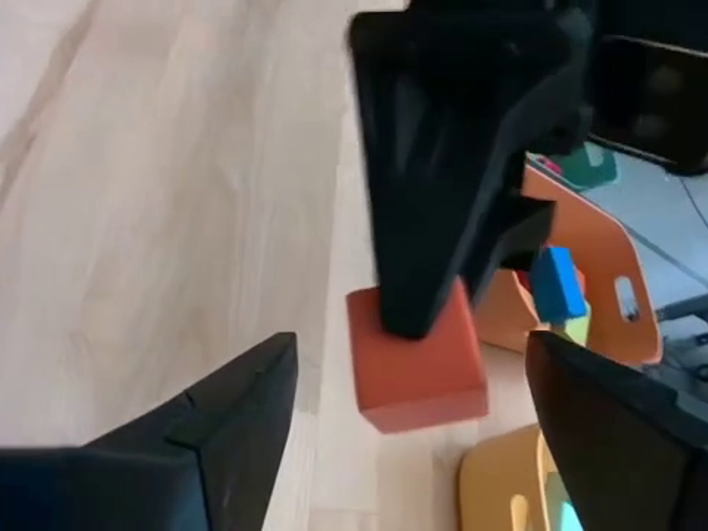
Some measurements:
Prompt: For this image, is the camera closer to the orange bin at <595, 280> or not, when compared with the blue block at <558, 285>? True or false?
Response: false

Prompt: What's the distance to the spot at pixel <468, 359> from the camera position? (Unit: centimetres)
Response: 10.4 cm

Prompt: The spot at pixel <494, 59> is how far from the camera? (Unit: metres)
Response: 0.114 m

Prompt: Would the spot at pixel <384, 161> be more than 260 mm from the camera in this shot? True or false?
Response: false

